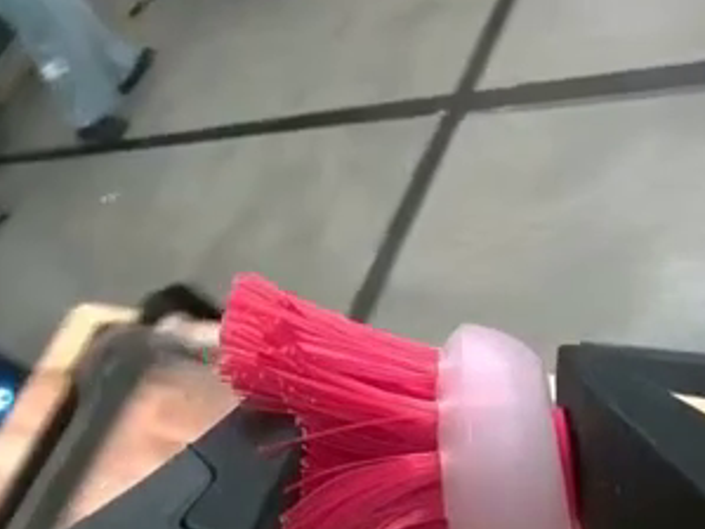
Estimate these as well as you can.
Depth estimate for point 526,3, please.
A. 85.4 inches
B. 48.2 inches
A
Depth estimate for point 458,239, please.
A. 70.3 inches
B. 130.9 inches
A
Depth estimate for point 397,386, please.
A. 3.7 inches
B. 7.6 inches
A
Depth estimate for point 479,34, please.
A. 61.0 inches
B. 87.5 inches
B
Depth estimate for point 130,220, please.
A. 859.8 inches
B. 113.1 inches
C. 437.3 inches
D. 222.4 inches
B
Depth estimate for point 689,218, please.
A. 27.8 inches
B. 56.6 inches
B
